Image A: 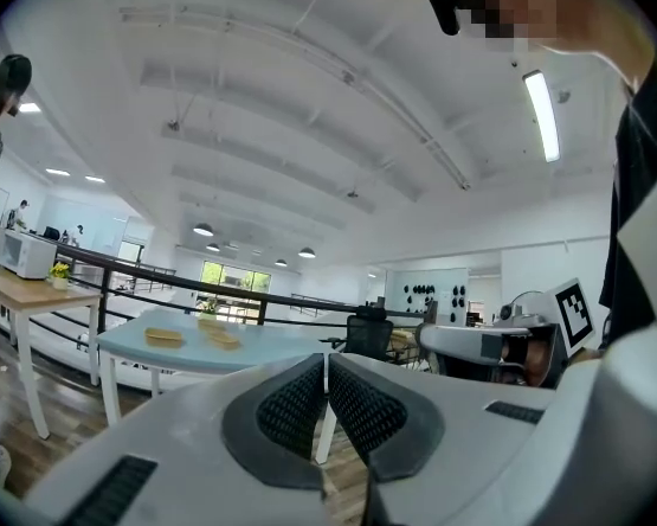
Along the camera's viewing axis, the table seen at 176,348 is 1.8 feet out.
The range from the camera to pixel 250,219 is 19.5 feet.
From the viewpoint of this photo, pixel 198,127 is 8.1 feet away.
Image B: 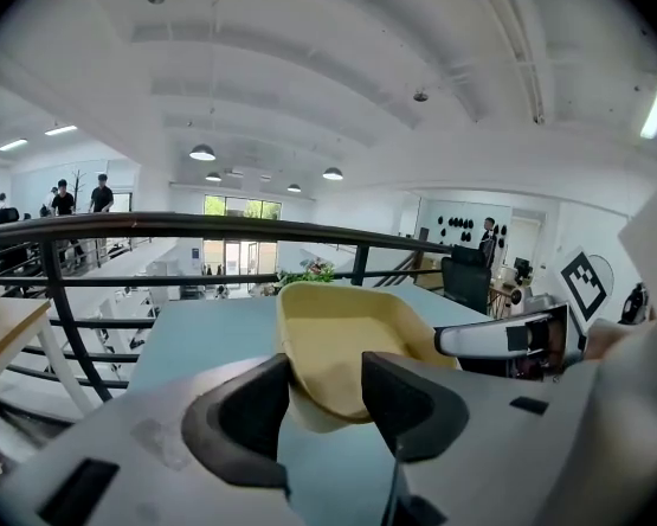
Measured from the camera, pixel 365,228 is 17.1 feet away.
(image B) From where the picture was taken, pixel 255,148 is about 15.1 feet away.
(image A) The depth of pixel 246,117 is 7.8 feet.
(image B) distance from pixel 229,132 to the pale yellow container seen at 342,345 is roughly 18.6 feet
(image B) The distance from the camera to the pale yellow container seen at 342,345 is 0.5 feet.
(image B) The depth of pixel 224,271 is 19.4 feet.
